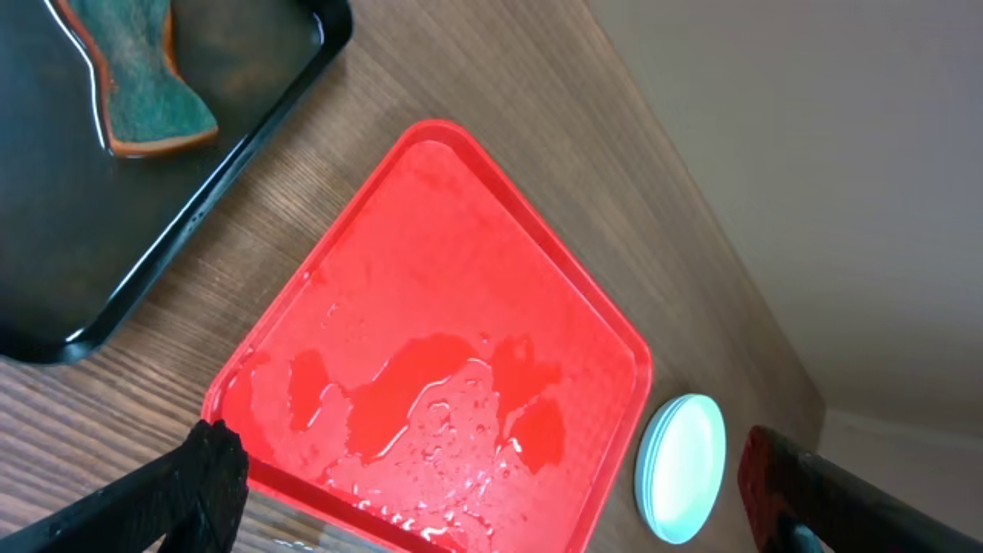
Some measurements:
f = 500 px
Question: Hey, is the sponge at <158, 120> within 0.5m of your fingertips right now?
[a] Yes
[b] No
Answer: [a] Yes

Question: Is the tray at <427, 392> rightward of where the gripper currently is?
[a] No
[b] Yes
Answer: [a] No

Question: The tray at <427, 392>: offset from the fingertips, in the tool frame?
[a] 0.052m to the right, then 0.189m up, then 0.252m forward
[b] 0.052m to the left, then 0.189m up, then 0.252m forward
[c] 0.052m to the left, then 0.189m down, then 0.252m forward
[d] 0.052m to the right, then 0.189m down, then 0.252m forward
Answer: [c] 0.052m to the left, then 0.189m down, then 0.252m forward

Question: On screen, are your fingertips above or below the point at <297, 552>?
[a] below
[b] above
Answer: [b] above

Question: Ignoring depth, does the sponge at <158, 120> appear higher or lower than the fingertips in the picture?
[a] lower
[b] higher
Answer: [b] higher

